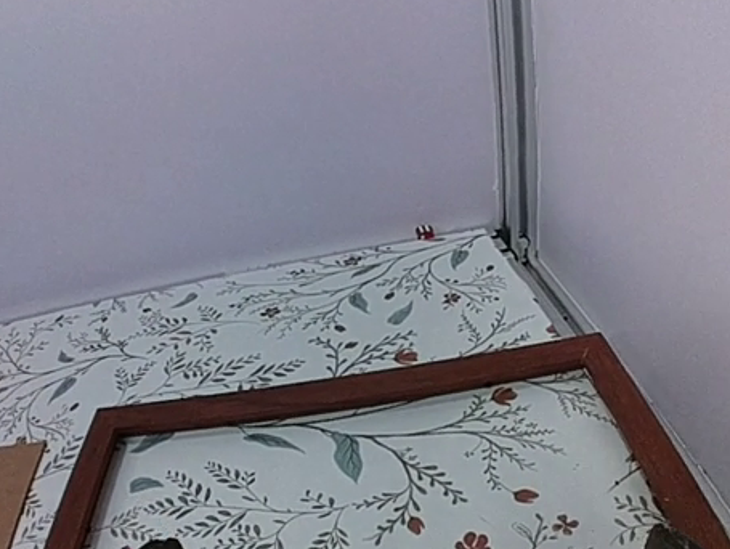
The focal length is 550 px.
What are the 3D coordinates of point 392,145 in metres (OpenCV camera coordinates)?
(0.024, -0.118, 0.492)

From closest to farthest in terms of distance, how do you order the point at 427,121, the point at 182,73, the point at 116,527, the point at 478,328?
the point at 116,527 → the point at 478,328 → the point at 182,73 → the point at 427,121

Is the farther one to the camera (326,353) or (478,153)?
(478,153)

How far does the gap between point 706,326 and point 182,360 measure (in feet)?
1.157

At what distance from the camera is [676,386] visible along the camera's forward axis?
29.7 cm

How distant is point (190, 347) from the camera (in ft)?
1.324

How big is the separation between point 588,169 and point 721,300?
16.6 cm

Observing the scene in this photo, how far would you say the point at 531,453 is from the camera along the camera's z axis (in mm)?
271

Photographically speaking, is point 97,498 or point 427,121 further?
point 427,121

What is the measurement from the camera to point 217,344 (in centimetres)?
40.3

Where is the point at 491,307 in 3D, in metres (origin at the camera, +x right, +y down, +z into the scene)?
(0.093, 0.024, 0.394)

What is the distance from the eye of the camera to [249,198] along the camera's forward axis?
0.498 metres

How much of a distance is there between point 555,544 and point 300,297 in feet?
0.930

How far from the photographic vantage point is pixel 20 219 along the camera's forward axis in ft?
1.542

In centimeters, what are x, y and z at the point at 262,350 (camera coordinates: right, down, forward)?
(-7.4, 5.5, 38.9)

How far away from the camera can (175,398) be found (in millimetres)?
329

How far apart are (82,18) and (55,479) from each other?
367mm

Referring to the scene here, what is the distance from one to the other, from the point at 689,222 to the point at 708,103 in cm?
6.9

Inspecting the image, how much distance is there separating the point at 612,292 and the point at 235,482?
289 millimetres

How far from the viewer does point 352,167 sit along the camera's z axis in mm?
497

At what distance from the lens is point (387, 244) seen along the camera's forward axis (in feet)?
1.759

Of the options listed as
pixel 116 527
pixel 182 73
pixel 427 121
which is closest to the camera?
pixel 116 527

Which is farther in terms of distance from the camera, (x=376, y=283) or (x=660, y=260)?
(x=376, y=283)
